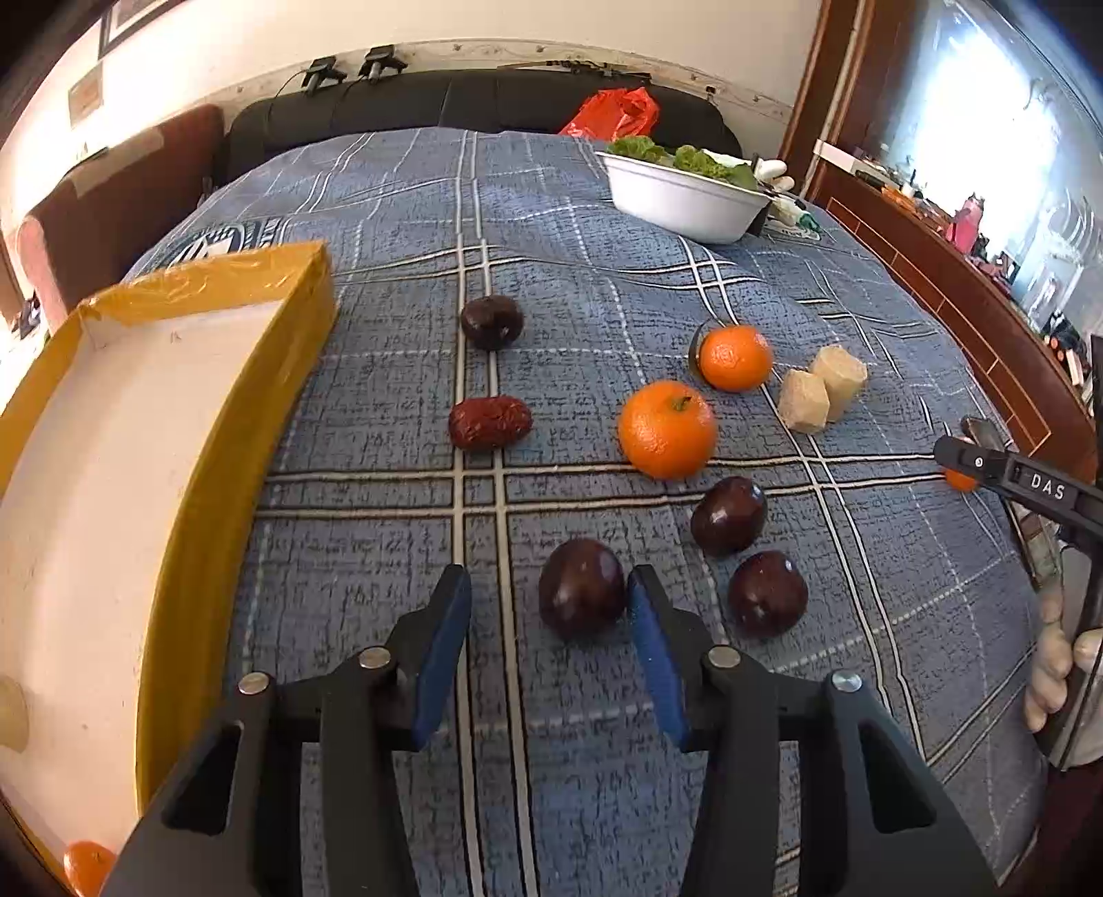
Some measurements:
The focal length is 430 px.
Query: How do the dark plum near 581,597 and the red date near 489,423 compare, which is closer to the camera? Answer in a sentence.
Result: In the comparison between the dark plum near 581,597 and the red date near 489,423, the closer to the camera is the dark plum.
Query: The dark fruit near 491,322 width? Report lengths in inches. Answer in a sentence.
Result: The dark fruit near 491,322 measures 1.1 inches across.
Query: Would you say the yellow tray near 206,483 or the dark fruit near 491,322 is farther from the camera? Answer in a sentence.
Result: Of the yellow tray near 206,483 and the dark fruit near 491,322, the one farther from the camera is the dark fruit.
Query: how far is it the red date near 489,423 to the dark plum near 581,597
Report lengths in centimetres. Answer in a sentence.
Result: The straight-line distance between the red date near 489,423 and the dark plum near 581,597 is 7.0 centimetres.
